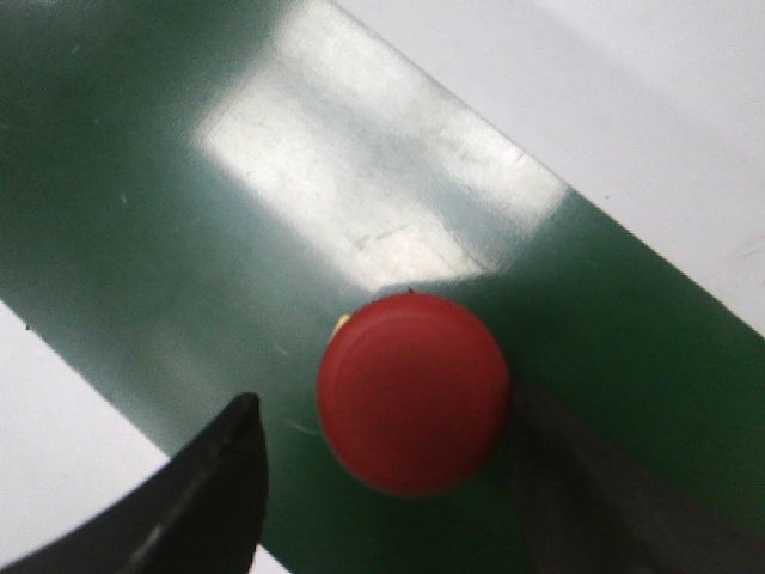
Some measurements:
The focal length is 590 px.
Before approaching the red button, how far must I move horizontally and vertically to be lined up (cm)? Return JSON. Count right and up as positive.
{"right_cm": 0.4, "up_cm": 0.3}
How far forward, along the gripper's axis, is the red button from the tips of the jaws (cm)? Return JSON.
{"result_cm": 1.0}
